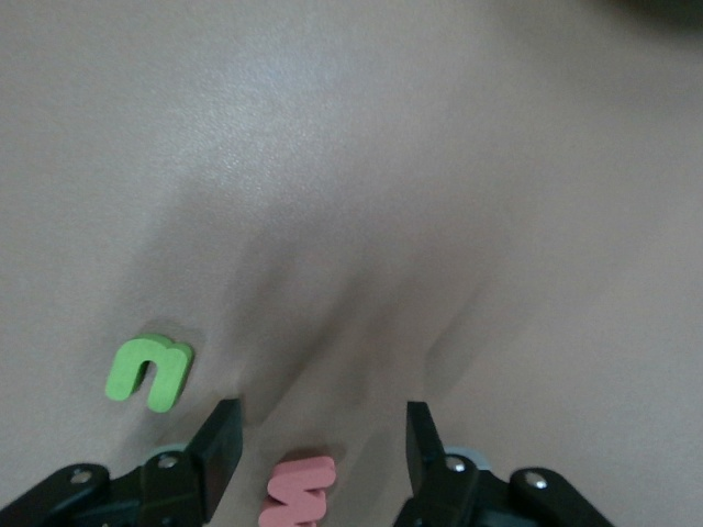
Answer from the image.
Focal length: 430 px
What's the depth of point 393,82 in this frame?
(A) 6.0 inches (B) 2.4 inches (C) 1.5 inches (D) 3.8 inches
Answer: A
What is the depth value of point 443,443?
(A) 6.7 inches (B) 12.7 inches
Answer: A
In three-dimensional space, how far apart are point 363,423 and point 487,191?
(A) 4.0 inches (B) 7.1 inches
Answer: A
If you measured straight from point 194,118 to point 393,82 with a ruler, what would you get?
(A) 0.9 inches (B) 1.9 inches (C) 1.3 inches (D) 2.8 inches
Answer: D
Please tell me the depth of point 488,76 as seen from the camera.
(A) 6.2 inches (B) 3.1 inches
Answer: A
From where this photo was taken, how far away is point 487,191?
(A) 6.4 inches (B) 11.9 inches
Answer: A
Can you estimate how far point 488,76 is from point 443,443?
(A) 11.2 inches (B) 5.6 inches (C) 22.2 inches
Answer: B
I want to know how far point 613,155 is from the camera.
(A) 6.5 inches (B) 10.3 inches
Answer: A
